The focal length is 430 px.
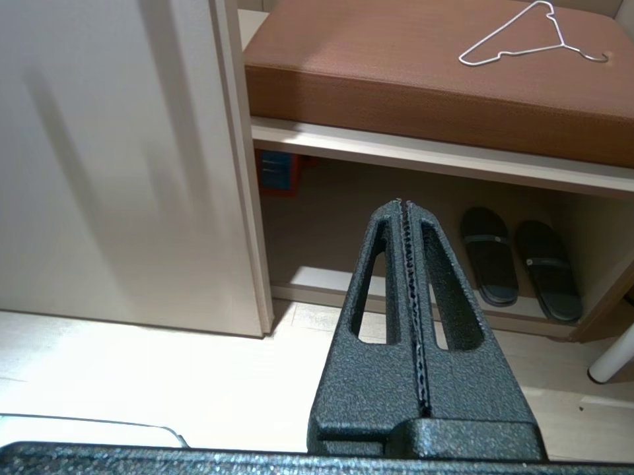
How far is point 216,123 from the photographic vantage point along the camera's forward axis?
536mm

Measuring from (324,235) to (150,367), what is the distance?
457 mm

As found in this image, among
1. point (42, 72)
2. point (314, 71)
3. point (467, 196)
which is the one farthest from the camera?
point (467, 196)

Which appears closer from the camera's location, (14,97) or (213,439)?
(14,97)

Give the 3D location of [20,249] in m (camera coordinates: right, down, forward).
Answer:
(-0.504, 0.020, 0.774)

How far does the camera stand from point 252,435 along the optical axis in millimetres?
753

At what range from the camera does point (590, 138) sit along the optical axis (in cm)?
59.4

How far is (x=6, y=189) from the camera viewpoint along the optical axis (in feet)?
2.199

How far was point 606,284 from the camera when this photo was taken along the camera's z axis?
29.51 inches

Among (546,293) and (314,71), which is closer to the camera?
(314,71)

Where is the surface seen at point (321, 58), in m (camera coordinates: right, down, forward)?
(0.007, -0.267, 0.635)

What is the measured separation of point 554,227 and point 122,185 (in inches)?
37.14

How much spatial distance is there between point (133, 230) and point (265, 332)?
13.02 inches

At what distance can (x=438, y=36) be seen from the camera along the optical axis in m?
0.698

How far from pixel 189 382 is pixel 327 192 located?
0.555 meters

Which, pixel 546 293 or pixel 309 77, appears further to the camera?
pixel 546 293

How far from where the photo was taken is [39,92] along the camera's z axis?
1.778ft

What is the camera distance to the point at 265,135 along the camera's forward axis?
655 mm

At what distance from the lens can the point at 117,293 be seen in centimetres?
83.9

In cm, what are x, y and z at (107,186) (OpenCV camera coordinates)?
(-29.8, -7.3, 63.9)

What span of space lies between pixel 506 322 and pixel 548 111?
1.580 feet

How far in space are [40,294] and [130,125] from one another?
1.651 ft

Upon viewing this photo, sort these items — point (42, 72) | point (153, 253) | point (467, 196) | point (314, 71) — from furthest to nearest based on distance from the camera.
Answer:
1. point (467, 196)
2. point (153, 253)
3. point (314, 71)
4. point (42, 72)
